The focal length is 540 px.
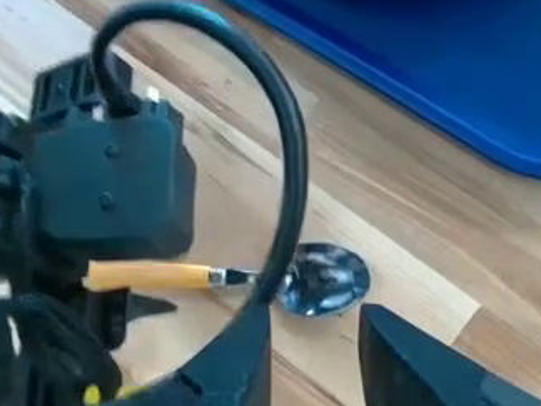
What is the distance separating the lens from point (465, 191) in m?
0.298

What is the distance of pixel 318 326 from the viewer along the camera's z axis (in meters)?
0.309

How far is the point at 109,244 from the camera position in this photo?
0.655 ft

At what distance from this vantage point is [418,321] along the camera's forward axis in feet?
0.963

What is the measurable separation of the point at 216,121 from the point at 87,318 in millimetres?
161

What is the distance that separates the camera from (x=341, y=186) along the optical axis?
31.9 centimetres

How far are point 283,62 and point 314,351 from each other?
17.8 centimetres

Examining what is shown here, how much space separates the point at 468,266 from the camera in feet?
0.954

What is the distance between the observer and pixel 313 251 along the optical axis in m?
0.311

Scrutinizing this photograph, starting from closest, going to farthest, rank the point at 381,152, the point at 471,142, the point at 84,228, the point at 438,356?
the point at 438,356
the point at 84,228
the point at 471,142
the point at 381,152

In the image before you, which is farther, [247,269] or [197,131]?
[197,131]

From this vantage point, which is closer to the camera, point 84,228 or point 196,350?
point 84,228

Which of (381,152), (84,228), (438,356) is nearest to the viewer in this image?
(438,356)

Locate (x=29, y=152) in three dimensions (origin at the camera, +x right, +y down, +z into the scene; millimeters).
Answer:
(-96, -20, 215)

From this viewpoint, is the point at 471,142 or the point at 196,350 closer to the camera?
the point at 471,142

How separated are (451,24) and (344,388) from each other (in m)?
0.216

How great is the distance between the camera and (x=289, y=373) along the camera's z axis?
309 mm

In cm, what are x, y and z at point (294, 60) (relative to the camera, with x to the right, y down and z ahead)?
(1.5, -8.8, 34.0)

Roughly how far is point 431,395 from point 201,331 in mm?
274

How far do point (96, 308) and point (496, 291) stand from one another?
0.670 ft

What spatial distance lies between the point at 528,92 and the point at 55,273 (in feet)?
0.838

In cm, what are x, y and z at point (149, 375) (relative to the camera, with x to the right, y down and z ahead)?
(-7.6, 10.9, 33.4)

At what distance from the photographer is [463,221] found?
0.970ft
